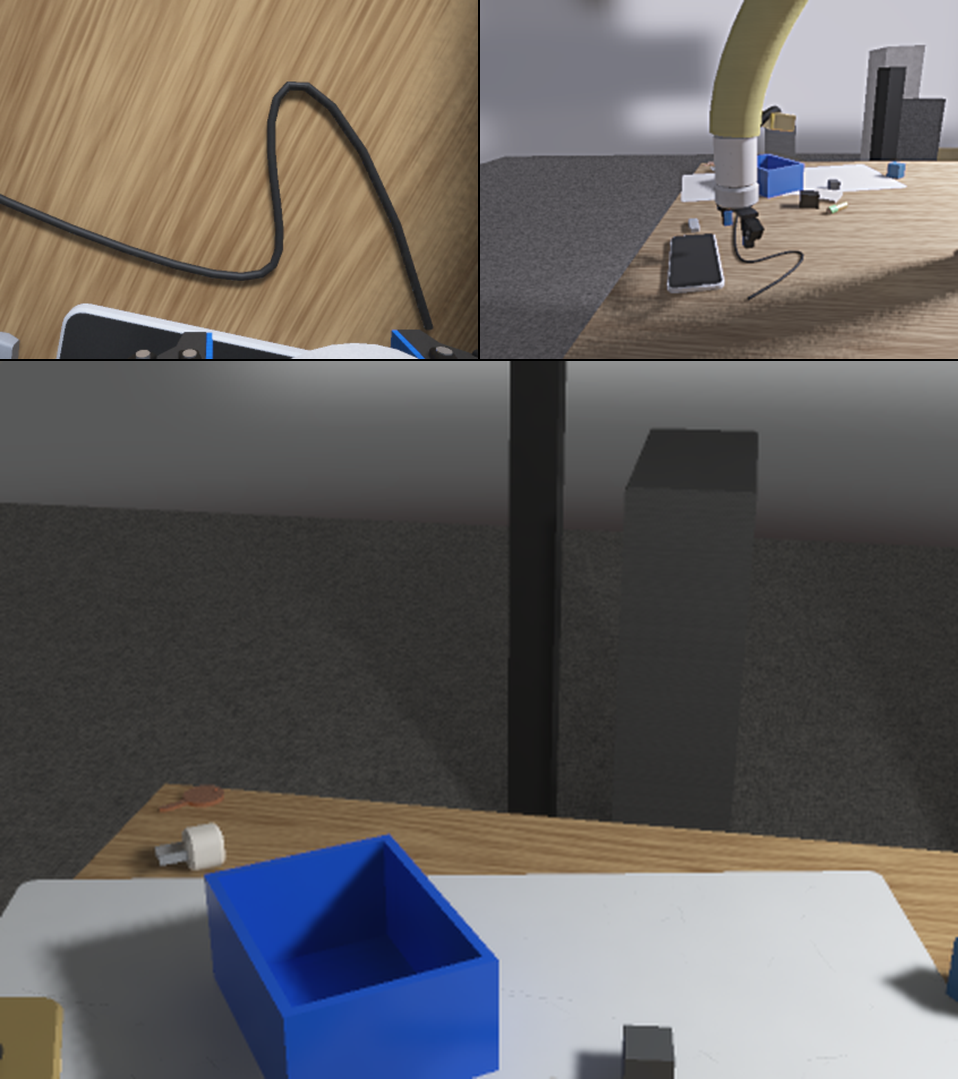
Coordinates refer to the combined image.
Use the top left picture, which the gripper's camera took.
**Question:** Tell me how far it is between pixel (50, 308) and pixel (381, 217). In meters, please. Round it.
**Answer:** 0.17 m

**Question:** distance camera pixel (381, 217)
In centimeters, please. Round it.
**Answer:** 19 cm

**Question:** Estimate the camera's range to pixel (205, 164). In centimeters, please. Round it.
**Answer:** 19 cm

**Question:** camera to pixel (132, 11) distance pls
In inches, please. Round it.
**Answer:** 7 in

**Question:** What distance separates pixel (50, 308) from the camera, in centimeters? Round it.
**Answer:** 19 cm

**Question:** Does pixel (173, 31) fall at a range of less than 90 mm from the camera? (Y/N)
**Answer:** N

